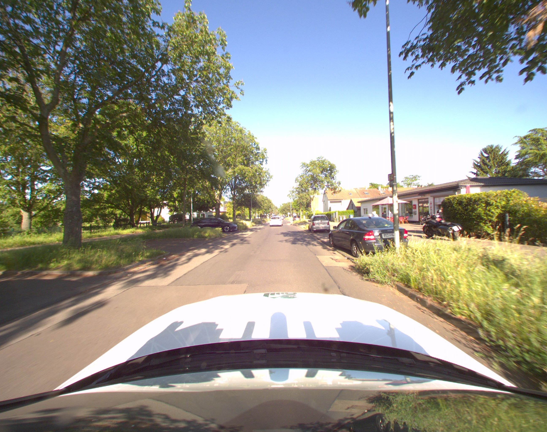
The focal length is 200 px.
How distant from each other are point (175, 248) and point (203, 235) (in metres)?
3.98

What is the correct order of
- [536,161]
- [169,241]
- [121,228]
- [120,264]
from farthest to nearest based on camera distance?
[536,161] > [121,228] > [169,241] > [120,264]

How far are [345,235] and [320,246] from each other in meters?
2.59

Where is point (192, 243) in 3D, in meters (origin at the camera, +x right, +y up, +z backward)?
(-5.13, -1.73, -12.44)

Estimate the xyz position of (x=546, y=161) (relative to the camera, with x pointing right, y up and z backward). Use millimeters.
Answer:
(43065, 8445, -32706)

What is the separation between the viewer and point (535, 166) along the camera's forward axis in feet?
127

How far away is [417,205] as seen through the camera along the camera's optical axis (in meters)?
21.7

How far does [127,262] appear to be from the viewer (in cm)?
687

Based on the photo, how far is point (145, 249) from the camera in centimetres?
853

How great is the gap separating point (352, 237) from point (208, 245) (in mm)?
7834

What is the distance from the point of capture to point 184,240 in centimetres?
1415

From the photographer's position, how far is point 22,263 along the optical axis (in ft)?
21.3

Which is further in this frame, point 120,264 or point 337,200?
point 337,200

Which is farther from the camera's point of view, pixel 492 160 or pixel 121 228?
pixel 492 160

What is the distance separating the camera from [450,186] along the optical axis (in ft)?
55.7

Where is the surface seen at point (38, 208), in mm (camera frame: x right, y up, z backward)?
(-17668, 458, -15148)

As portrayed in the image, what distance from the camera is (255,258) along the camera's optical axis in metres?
7.45

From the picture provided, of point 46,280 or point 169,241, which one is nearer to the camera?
point 46,280

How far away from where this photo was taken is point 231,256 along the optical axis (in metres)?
7.93

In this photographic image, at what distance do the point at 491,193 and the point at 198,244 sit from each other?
1477 cm

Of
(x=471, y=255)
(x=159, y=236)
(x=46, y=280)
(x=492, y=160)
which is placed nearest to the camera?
(x=471, y=255)

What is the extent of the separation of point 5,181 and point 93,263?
511 inches

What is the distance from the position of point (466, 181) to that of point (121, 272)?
2286cm
